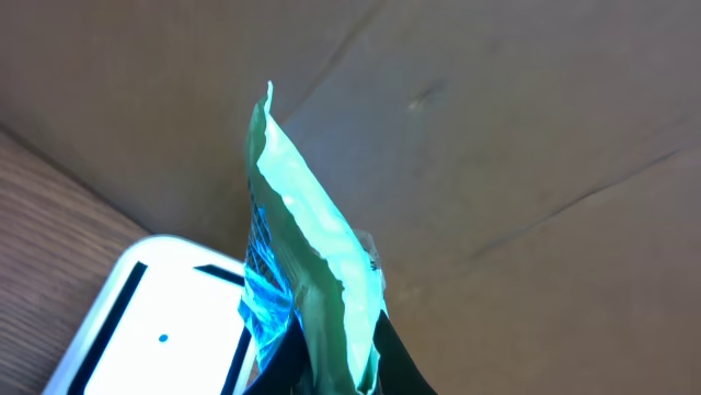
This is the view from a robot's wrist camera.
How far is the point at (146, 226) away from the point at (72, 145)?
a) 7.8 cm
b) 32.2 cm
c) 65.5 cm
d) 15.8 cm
a) 7.8 cm
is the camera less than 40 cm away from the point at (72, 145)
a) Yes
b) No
a) Yes
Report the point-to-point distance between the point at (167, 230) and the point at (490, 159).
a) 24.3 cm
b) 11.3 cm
a) 24.3 cm
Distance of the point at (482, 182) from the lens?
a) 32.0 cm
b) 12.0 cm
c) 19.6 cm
c) 19.6 cm
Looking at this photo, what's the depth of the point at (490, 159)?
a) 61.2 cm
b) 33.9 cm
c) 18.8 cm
c) 18.8 cm
